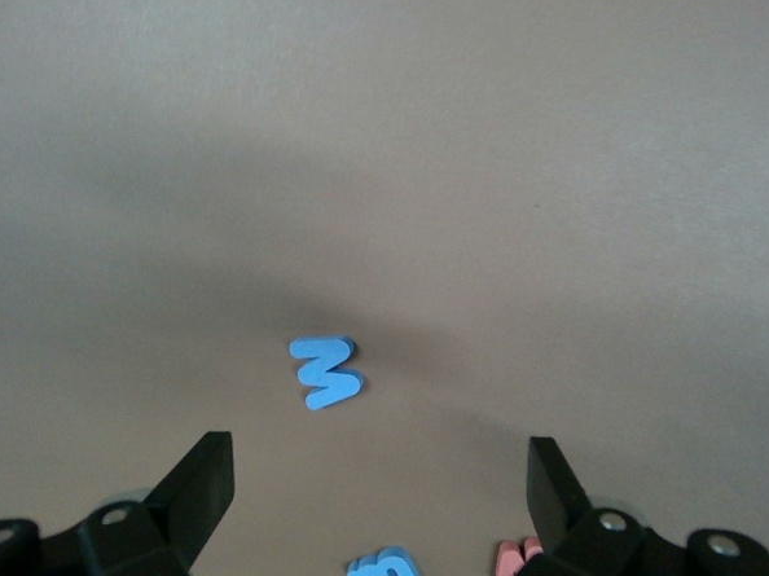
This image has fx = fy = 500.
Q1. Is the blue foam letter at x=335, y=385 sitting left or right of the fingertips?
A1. left

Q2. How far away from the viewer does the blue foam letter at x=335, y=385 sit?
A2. 0.262 m

